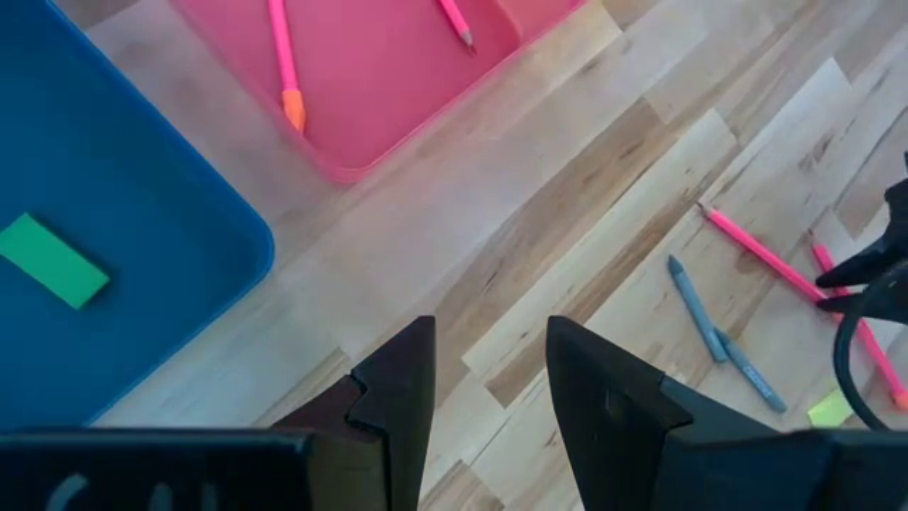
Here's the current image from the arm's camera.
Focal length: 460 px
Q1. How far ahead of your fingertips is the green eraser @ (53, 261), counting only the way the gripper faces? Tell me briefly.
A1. 0.107 m or so.

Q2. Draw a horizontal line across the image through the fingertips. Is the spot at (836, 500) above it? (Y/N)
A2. N.

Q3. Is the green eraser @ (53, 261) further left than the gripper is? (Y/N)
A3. Y

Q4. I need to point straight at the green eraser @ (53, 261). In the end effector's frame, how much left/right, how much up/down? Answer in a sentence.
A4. The gripper should go 0.205 m to the left and 0.020 m down.

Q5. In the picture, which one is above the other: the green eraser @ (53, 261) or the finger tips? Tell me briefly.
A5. The green eraser @ (53, 261) appears above the finger tips in the picture.

